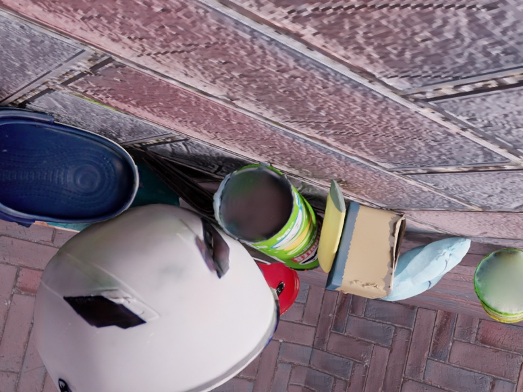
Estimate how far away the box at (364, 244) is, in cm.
65.8
